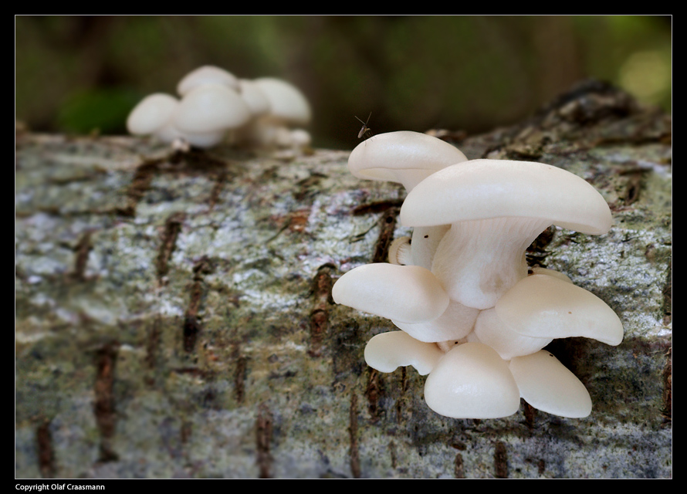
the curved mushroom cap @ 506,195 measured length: 2.2 inches
